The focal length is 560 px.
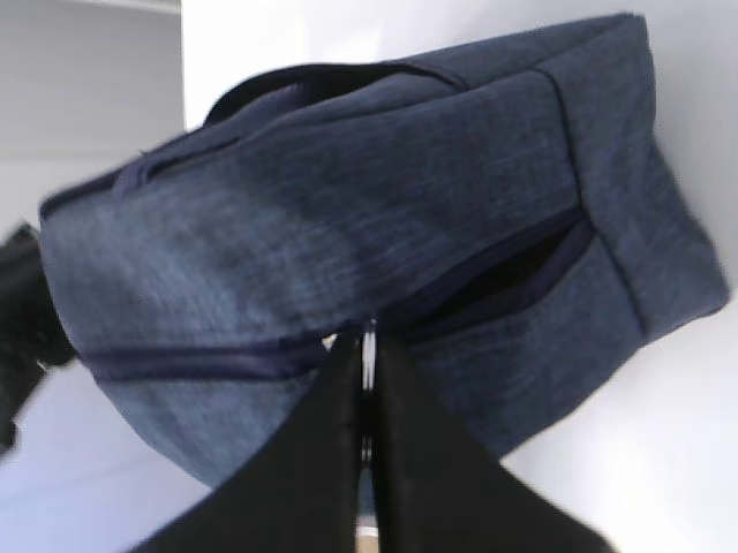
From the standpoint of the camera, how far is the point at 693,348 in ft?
0.839

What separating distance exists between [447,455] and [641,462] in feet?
0.827

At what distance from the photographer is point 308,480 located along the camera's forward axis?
0.228ft

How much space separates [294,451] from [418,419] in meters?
0.019

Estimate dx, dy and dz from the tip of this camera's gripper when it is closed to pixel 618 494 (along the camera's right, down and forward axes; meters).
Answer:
(0.128, 0.098, 0.173)

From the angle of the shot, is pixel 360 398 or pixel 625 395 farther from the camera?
pixel 625 395

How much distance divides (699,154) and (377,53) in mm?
260

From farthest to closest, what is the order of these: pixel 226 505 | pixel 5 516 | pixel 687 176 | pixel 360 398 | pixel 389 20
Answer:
pixel 5 516, pixel 389 20, pixel 687 176, pixel 360 398, pixel 226 505

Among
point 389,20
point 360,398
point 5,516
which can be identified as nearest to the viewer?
point 360,398

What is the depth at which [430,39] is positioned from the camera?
385 millimetres

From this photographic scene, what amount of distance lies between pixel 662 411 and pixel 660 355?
0.089 ft

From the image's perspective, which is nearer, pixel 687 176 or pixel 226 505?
pixel 226 505

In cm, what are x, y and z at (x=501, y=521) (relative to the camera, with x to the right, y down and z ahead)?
(1.4, 2.8, 6.0)

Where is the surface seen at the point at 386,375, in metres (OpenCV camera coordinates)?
(0.003, 0.021, 0.098)

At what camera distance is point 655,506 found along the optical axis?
0.278 m

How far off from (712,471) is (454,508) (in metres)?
0.247

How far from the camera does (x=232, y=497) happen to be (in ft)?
0.216

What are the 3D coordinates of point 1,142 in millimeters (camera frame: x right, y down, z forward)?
(-881, -270, 1357)

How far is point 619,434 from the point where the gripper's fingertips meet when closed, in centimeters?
22.2

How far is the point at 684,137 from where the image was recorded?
0.826ft

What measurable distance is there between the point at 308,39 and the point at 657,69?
343mm

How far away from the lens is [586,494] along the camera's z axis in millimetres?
310

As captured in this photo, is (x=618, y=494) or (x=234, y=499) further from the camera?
(x=618, y=494)

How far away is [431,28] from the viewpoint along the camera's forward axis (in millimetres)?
383

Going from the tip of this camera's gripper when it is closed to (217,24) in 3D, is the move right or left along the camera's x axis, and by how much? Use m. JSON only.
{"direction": "left", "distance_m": 0.191}

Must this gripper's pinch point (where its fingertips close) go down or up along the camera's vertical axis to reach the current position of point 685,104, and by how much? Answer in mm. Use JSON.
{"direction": "up", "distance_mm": 92}

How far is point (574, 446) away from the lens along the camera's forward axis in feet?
1.029
